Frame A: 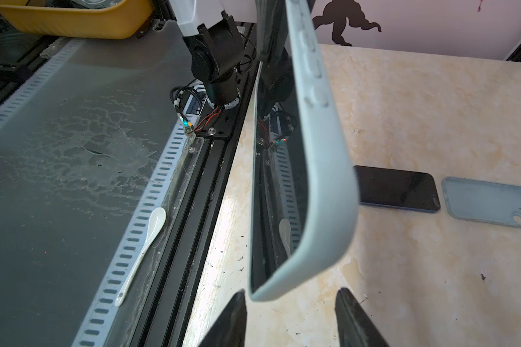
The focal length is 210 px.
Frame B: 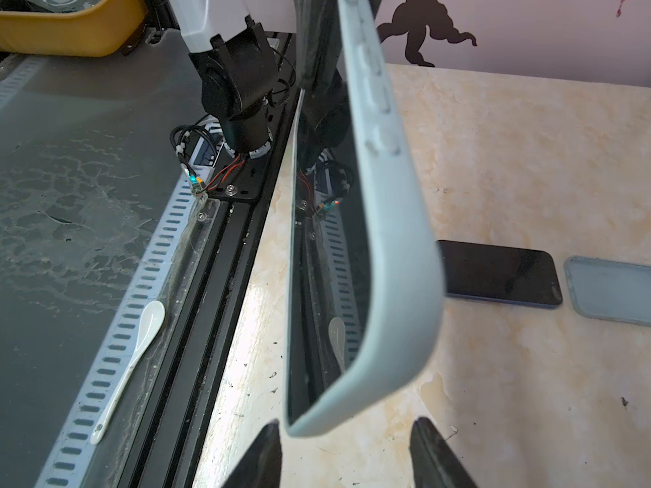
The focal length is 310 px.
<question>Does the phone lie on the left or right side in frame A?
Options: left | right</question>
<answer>right</answer>
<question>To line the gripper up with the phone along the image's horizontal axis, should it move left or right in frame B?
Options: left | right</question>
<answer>right</answer>
